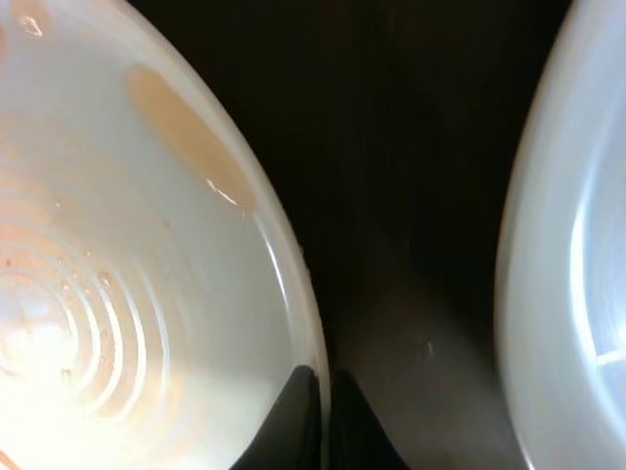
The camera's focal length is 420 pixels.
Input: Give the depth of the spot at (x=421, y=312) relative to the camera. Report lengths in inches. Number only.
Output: 3.9
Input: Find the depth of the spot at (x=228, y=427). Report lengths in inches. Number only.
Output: 4.5
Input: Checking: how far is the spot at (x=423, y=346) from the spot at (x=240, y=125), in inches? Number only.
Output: 2.7
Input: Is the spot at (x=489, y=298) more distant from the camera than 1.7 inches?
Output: yes
